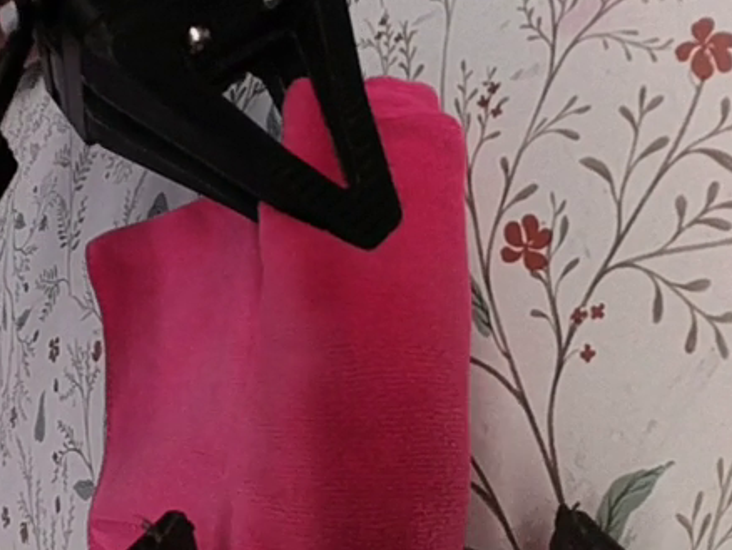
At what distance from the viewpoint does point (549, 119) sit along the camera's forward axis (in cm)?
15.0

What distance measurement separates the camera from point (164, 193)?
0.865 ft

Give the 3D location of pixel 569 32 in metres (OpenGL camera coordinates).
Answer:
(0.060, 0.072, -0.151)

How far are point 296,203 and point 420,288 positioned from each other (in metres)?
0.035

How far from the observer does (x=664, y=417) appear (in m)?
0.116

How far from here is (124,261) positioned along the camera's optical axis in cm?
21.7

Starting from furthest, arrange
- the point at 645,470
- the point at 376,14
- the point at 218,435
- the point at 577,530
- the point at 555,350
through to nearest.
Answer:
the point at 376,14, the point at 218,435, the point at 555,350, the point at 645,470, the point at 577,530

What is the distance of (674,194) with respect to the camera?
4.91 inches

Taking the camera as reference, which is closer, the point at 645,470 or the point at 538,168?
the point at 645,470

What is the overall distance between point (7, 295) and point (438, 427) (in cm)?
39.7

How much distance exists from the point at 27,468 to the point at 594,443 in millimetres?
337

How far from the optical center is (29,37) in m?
0.112

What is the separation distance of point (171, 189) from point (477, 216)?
16.3 cm

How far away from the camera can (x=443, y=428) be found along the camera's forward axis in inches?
4.82

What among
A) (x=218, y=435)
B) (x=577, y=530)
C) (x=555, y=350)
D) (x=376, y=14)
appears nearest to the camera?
(x=577, y=530)

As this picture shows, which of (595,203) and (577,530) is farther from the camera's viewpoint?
(595,203)

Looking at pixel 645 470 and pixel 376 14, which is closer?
pixel 645 470

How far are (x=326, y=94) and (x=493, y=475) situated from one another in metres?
0.104

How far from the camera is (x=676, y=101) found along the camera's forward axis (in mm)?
128

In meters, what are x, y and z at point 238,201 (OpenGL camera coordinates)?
(-0.032, 0.018, -0.140)

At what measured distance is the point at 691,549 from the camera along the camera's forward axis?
104mm

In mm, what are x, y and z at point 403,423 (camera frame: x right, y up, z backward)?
(8, -32, -120)

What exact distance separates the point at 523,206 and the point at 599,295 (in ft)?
0.108
